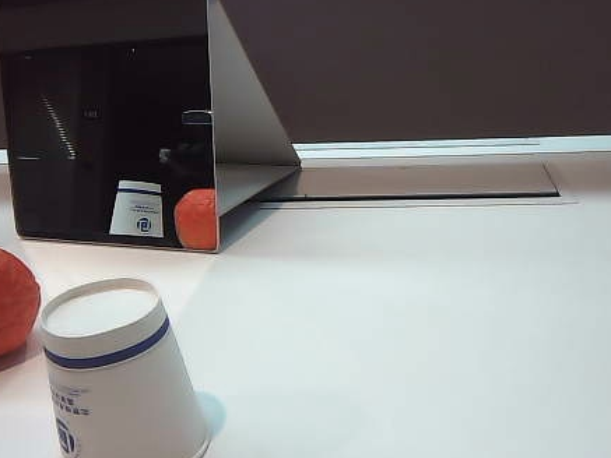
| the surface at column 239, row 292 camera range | 47.9 centimetres |
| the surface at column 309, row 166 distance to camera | 72.8 centimetres |
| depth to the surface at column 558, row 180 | 63.2 centimetres |
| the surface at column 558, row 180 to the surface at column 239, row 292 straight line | 35.6 centimetres |
